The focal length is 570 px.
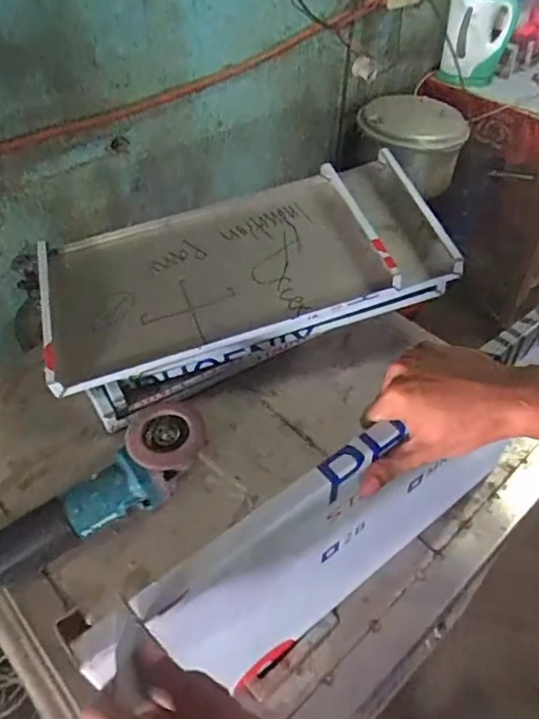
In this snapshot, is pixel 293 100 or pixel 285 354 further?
pixel 293 100

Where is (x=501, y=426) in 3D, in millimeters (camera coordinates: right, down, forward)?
(170, 49, 419)

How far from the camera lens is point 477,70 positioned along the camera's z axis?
1.608 m

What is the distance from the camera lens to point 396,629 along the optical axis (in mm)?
620

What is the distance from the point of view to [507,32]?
157.6 centimetres

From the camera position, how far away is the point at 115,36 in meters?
1.147

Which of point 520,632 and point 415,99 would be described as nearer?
point 520,632

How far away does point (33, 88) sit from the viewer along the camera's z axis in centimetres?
111.8

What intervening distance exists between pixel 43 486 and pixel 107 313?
0.865ft

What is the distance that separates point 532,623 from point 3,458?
1201 millimetres

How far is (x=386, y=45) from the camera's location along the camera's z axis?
61.39 inches

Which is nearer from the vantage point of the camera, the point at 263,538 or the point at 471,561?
the point at 263,538

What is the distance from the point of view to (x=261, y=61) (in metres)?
1.296

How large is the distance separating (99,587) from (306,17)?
1.283 meters

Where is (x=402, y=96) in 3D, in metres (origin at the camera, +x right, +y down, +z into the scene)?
(0.353, -0.697, 1.517)

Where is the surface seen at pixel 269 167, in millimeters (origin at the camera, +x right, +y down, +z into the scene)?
(-1, -506, 1508)

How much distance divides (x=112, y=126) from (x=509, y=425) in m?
1.138

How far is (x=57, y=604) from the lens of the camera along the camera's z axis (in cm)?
64.2

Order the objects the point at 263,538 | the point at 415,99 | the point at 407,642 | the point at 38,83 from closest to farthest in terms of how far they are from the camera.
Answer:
the point at 263,538, the point at 407,642, the point at 38,83, the point at 415,99

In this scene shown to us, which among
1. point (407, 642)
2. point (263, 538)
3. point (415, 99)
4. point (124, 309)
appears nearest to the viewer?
point (263, 538)

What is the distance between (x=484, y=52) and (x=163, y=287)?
1.285 metres

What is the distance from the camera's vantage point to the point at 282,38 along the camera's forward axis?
133.7 centimetres

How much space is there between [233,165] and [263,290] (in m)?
0.737
